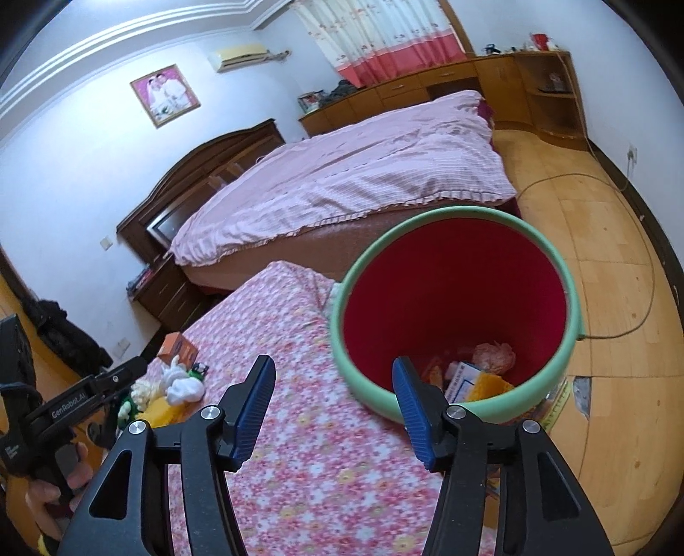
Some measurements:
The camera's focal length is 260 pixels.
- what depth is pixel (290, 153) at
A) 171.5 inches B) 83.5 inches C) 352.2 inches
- B)
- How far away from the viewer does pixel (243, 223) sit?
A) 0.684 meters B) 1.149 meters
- B)
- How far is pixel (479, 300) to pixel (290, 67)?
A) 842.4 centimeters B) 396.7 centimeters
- B)
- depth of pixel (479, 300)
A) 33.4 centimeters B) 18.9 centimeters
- A)
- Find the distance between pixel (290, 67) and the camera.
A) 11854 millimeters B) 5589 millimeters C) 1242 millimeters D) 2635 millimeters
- D)
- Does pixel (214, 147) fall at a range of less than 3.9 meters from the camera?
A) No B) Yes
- B)
